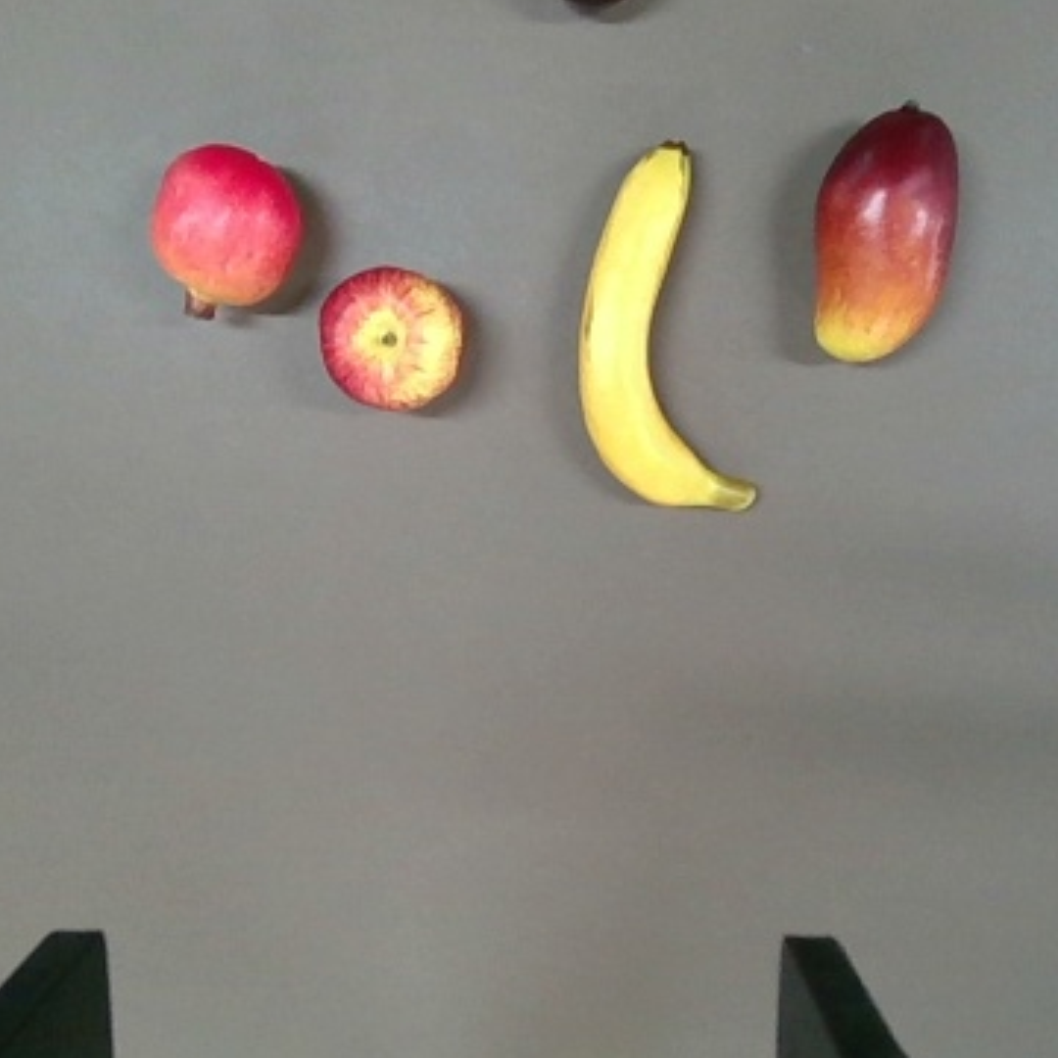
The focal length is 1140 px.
Query: In a 1x2 grid whose cells are indexed by increasing x, which cell contains the larger red fruit @ (x=227, y=216), column 0 or column 1?
A. column 0 B. column 1
Result: A. column 0
Query: A tight bounding box around the banana @ (x=639, y=448) must grow to also include the larger red fruit @ (x=227, y=216). Which side edge has to be pushed outward, the left or right one?
A. left B. right
Result: A. left
